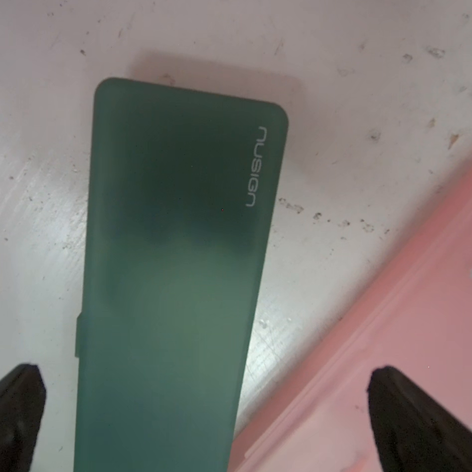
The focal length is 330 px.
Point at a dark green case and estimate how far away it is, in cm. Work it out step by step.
Position in the image: (185, 150)
Opposite edges: (84, 288), (256, 302)
Span in pixels = sqrt((256 - 84)^2 + (302 - 288)^2) = 173 px
Real span ≈ 6.7 cm
Depth = focal length * real span / span in pixels = 330 * 6.7 / 173 = 12.8 cm
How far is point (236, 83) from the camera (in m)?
0.137
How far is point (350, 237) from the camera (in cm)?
15.2
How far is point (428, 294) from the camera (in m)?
0.143
